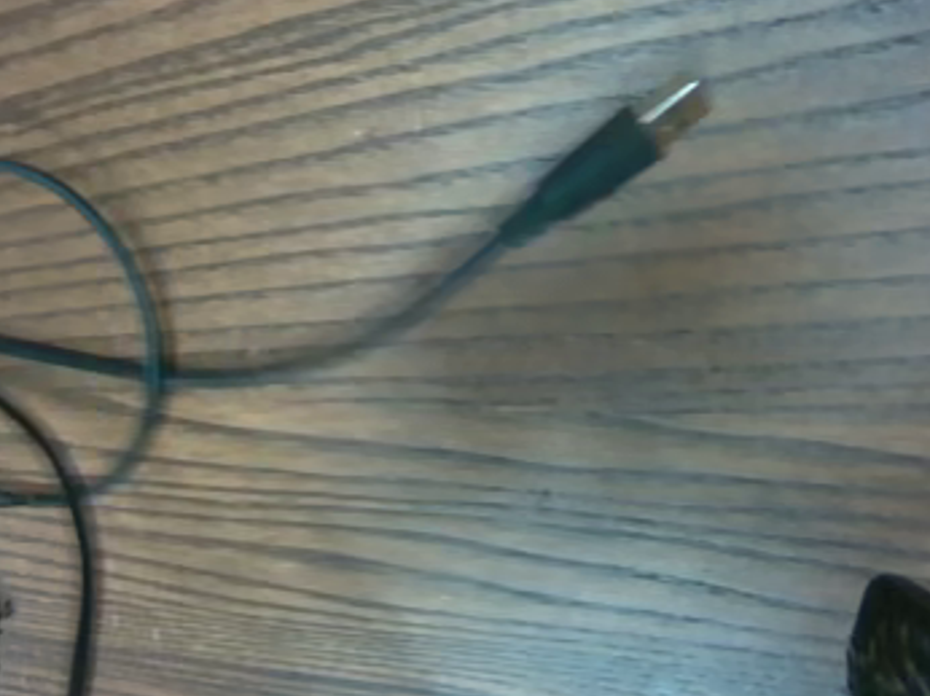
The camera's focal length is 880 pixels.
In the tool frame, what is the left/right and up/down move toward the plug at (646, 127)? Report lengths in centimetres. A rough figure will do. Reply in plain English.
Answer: The sideways and vertical offset from the gripper's axis to the plug at (646, 127) is 4 centimeters right and 3 centimeters up.
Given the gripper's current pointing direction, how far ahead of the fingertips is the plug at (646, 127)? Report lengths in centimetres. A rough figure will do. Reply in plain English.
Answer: Looking down the gripper's axis, the fingertips are behind the plug at (646, 127) by 11 centimeters.
